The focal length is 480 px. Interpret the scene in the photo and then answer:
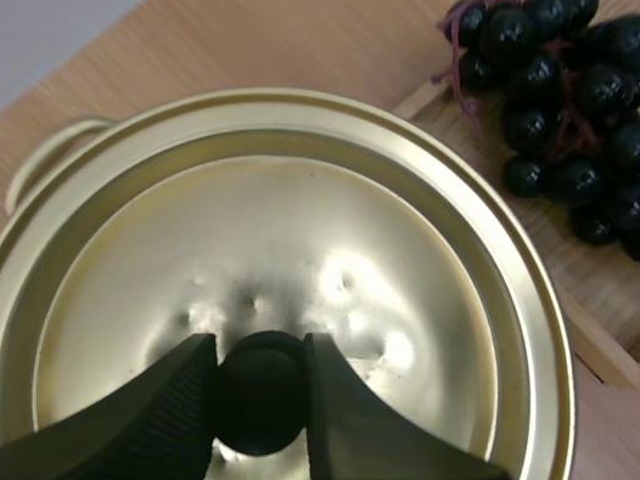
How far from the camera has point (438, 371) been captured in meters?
0.147

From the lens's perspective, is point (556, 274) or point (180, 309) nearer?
point (180, 309)

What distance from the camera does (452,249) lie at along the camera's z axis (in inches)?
5.81

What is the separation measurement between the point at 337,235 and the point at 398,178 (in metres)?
0.026

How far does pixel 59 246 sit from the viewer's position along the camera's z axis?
0.136m

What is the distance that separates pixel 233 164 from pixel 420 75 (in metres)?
0.145

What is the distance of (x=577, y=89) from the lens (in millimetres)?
190

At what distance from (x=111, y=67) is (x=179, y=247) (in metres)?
0.160

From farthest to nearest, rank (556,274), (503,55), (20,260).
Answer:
(556,274), (503,55), (20,260)

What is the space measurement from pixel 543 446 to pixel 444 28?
167 millimetres

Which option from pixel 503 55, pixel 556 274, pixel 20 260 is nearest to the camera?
pixel 20 260

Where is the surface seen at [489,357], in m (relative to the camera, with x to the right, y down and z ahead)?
(0.053, 0.037, 0.148)

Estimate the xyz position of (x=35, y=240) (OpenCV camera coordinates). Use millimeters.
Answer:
(-82, 0, 133)

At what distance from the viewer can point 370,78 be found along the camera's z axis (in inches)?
9.82

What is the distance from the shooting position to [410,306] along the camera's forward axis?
0.148 m

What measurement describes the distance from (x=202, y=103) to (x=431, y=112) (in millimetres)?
131

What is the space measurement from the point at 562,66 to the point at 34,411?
0.231 m

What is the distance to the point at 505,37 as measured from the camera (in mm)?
188

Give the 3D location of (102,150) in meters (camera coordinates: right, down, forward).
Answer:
(-0.064, -0.026, 0.136)

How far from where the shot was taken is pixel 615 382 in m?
0.212

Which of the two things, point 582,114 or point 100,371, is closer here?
point 100,371

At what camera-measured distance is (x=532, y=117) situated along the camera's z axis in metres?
0.199
